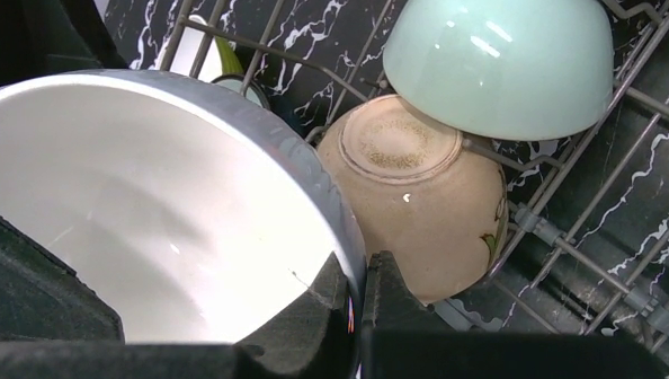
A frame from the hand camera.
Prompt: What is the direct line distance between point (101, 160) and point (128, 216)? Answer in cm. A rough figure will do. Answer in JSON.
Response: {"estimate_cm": 2}

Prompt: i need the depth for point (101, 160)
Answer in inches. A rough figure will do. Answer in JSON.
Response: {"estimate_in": 6}

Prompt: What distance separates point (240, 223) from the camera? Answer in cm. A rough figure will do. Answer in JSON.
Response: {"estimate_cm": 16}

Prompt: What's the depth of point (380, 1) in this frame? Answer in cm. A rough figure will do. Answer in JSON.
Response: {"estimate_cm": 40}

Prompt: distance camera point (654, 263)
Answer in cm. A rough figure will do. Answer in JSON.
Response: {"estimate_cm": 26}

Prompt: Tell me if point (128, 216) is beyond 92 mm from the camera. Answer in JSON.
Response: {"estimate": true}

